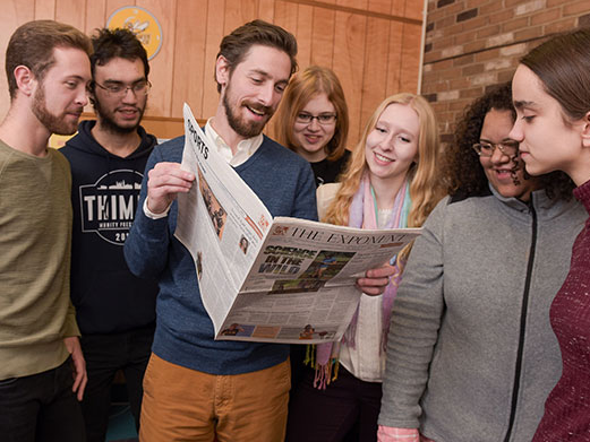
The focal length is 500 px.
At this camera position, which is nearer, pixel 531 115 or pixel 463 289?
pixel 531 115

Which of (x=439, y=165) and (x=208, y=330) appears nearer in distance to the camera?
(x=208, y=330)

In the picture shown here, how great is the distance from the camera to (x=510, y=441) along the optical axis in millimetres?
1190

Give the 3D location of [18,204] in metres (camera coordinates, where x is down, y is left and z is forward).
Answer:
(-0.05, 0.76, 1.37)

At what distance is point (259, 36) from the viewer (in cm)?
145

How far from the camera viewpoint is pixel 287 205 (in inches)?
57.6

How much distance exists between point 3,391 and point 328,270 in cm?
94

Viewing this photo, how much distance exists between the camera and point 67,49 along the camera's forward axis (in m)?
1.46

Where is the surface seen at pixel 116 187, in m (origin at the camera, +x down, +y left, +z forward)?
(-0.13, 0.68, 1.89)

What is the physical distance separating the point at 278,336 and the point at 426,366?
41 centimetres

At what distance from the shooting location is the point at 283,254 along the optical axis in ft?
3.41

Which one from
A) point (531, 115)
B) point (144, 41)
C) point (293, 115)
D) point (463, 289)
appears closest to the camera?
point (531, 115)

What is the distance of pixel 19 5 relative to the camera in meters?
2.96

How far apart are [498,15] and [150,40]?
2.38 meters

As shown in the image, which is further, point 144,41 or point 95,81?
point 144,41

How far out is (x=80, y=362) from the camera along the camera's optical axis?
1.71 metres

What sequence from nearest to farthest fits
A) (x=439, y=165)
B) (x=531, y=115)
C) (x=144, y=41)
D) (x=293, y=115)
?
(x=531, y=115) → (x=439, y=165) → (x=293, y=115) → (x=144, y=41)

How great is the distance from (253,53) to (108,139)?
81 cm

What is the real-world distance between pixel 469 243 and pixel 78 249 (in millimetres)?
1343

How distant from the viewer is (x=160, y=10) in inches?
129

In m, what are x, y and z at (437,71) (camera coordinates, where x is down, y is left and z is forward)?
(-1.19, -1.13, 4.03)

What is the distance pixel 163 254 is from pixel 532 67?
3.25ft

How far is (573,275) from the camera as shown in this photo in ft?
3.05
